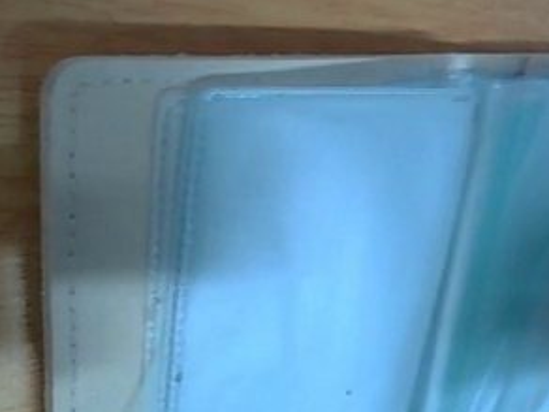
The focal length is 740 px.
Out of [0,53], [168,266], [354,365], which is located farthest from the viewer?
[354,365]

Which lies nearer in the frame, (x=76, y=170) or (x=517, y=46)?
(x=76, y=170)

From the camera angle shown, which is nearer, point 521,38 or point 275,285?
point 275,285

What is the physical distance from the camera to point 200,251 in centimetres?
11.7

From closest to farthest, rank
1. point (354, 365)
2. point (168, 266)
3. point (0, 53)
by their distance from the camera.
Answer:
point (0, 53), point (168, 266), point (354, 365)

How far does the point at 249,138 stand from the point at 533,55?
7.5 centimetres

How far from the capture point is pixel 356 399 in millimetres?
149

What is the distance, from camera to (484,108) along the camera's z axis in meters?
0.141

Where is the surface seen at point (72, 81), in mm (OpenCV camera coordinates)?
(-27, -16, 98)

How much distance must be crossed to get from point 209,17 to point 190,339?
0.170 ft

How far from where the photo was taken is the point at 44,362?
0.370 ft

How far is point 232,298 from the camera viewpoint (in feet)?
0.405

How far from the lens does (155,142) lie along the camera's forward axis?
0.107m

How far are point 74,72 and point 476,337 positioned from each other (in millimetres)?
111

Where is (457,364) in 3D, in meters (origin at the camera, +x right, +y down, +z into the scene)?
(0.042, 0.036, 0.166)

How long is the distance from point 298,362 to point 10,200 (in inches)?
2.42

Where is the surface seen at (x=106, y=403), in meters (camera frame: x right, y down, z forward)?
(-0.027, 0.032, 0.118)

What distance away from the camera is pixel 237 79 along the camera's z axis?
0.109 metres

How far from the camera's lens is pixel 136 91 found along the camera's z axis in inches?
4.06

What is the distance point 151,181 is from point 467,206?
0.069m

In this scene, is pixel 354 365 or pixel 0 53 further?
pixel 354 365

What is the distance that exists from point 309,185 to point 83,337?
43mm

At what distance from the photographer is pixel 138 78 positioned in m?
0.103
